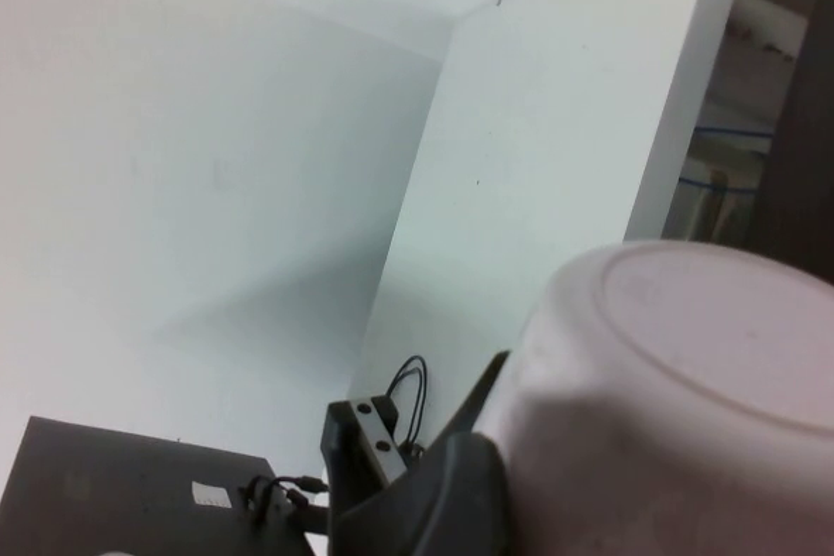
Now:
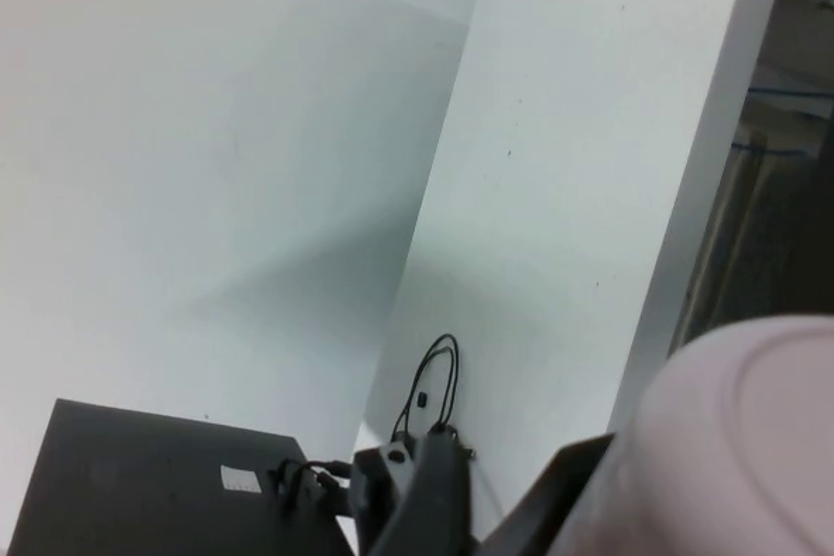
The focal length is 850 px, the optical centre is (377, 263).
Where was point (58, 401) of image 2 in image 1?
[32, 418]
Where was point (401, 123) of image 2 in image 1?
[377, 154]
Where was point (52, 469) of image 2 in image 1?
[26, 480]
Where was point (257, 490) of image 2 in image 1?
[227, 505]
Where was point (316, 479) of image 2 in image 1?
[286, 495]
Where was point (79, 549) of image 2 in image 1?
[51, 555]
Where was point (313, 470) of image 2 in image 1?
[283, 486]
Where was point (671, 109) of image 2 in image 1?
[625, 140]
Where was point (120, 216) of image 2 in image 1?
[100, 238]
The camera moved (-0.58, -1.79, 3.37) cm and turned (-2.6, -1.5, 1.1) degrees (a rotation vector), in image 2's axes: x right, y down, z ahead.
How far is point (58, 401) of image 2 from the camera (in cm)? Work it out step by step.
Same point in image 1: (32, 418)
Lens distortion: small
Without the rotation = (32, 418) rotated by (2.6, 1.5, -1.1) degrees = (63, 383)
Disparity in y = 383 − 401 = -18 px
Pixels from centre = 383 − 263 = 120 px
Depth = (focal length × move down − pixels from centre × move ahead) / disparity = (850 × (-1.79) − 120 × 3.37) / (-18) = (-1521.5 − 404.4) / (-18) = -1925.9 / (-18) = 107.0 cm
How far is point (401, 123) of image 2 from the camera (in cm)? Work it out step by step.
Same point in image 1: (377, 154)
Lens distortion: small
Without the rotation = (377, 154) rotated by (2.6, 1.5, -1.1) degrees = (397, 114)
Disparity in y = 114 − 123 = -9 px, too small to triangulate
Depth by eye ≈ 131.5 cm
